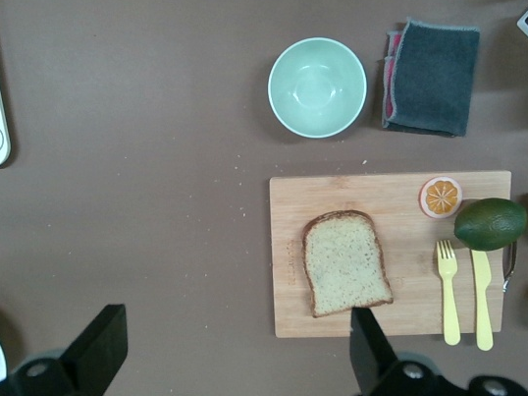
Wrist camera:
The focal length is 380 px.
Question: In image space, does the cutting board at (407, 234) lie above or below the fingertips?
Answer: above

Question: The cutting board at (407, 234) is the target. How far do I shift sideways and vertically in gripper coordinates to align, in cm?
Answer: 20.8 cm to the right, 6.0 cm down

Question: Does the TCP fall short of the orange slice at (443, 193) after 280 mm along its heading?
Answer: yes

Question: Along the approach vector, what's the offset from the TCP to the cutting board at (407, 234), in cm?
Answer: 35.3 cm

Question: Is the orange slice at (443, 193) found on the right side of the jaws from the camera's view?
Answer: yes

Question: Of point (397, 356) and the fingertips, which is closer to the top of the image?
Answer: the fingertips

